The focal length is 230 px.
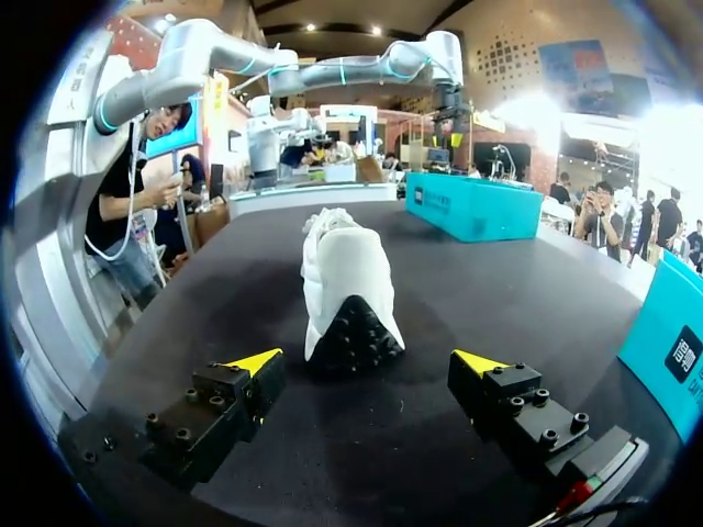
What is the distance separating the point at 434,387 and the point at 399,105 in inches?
306.80

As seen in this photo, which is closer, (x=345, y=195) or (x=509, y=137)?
(x=345, y=195)

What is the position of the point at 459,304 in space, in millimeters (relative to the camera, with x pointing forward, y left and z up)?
(288, -123, -46)

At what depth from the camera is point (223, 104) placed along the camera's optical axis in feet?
10.94

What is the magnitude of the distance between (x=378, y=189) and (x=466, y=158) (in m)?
5.24

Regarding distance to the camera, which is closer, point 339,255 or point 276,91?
point 339,255

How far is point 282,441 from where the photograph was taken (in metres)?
0.13

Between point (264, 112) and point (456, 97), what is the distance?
1.83m

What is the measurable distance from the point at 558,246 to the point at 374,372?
67.6 centimetres

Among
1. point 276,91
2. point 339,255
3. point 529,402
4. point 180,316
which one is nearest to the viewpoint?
point 529,402

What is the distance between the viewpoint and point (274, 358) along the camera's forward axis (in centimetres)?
10.5

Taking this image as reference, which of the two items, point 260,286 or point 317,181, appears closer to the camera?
point 260,286

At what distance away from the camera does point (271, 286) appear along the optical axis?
0.33 m

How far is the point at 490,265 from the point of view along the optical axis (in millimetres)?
398

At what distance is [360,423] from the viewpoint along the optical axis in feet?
0.48

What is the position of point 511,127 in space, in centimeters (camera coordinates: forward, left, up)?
(432.6, -377.6, 372.8)

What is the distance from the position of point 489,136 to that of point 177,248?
7.02 m

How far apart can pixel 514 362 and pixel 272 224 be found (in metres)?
0.68

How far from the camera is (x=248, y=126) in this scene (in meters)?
1.34

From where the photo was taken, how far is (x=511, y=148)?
4556mm

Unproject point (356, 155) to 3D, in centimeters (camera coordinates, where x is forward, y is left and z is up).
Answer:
(162.4, 8.2, 88.3)

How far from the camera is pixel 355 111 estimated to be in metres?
5.74

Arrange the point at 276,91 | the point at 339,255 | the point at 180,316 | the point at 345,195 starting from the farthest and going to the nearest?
1. the point at 345,195
2. the point at 276,91
3. the point at 180,316
4. the point at 339,255
